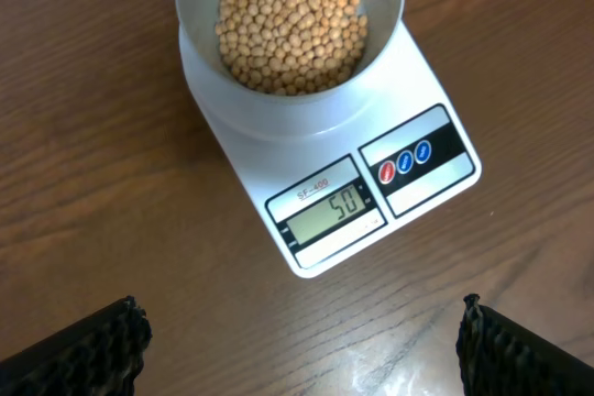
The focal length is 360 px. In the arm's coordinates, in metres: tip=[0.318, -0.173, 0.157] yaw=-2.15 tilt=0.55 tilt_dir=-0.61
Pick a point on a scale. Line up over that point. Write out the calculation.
Scale: pixel (353, 155)
Spot straight below the gripper: (300, 269)
Offset right in the picture ~ 0.035 m
Offset up in the picture ~ 0.077 m
Picture right, in the arm's axes = (cos(yaw), sin(yaw)) = (cos(-2.15), sin(-2.15)) = (-0.547, -0.837)
Picture up, in the arm's axes = (-sin(yaw), cos(yaw)) = (0.837, -0.547)
Move = offset right * picture right + offset up * picture up = 0.035 * (-0.547, -0.837) + 0.077 * (0.837, -0.547) = (0.045, -0.071) m
Goal = tip + move = (0.318, -0.173) + (0.045, -0.071) = (0.363, -0.244) m
Distance to move = sqrt(0.045**2 + (-0.071)**2) = 0.084 m
Already lined up (within 0.02 m)? 0.084 >= 0.02, so no
